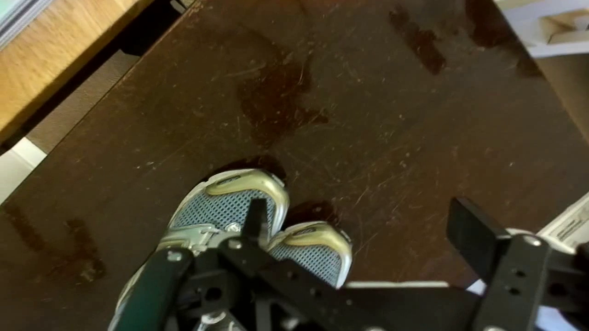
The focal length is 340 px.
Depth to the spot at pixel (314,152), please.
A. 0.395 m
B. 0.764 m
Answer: A. 0.395 m
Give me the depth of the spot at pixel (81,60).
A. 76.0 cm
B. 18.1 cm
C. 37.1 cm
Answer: C. 37.1 cm
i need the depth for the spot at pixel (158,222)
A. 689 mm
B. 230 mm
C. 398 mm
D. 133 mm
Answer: C. 398 mm
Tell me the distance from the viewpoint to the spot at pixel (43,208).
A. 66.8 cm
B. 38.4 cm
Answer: B. 38.4 cm
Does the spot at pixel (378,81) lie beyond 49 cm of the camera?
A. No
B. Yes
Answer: A. No
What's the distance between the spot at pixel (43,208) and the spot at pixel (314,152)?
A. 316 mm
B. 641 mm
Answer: A. 316 mm
